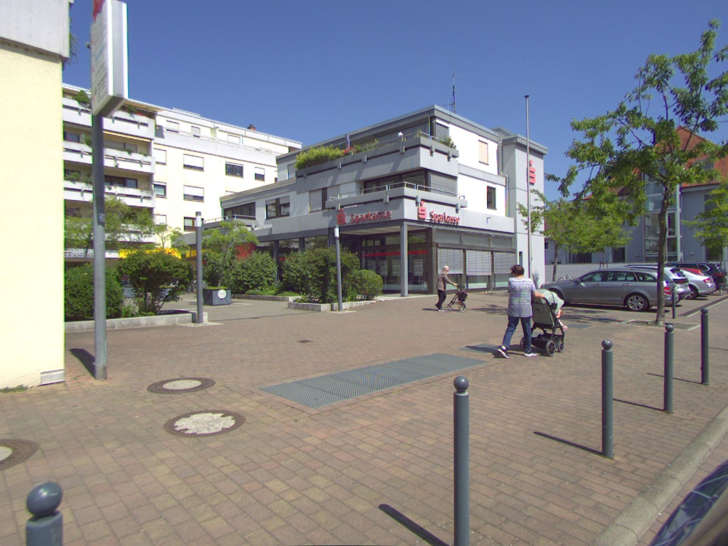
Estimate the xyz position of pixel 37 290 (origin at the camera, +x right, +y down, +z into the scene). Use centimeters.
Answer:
(-391, 21, 523)

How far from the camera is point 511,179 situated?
29.1 m

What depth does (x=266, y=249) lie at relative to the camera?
30.1 meters

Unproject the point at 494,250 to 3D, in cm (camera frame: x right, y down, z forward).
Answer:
(777, -132, 2744)

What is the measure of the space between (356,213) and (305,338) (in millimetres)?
14277

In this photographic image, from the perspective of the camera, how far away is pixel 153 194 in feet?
116

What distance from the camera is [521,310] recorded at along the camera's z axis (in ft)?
25.2

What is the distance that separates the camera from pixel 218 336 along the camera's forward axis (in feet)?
30.7

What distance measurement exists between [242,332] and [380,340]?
10.5 ft

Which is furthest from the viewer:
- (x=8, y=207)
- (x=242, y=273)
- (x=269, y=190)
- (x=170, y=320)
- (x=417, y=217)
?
(x=269, y=190)

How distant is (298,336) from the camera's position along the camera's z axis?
937 cm

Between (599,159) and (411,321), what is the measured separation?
265 inches

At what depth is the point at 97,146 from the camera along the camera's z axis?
5584 mm

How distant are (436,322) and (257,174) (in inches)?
1451

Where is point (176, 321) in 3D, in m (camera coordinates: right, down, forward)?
(-5.24, 1.31, 12.39)

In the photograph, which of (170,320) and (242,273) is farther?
(242,273)

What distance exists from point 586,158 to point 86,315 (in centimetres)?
1378

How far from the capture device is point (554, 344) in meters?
8.02

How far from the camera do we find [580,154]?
43.4ft

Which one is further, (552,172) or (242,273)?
(242,273)

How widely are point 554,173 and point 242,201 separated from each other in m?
25.0

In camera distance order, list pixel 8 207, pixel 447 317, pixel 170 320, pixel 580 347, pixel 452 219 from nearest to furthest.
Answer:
pixel 8 207 < pixel 580 347 < pixel 170 320 < pixel 447 317 < pixel 452 219

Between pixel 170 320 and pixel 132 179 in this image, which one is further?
pixel 132 179
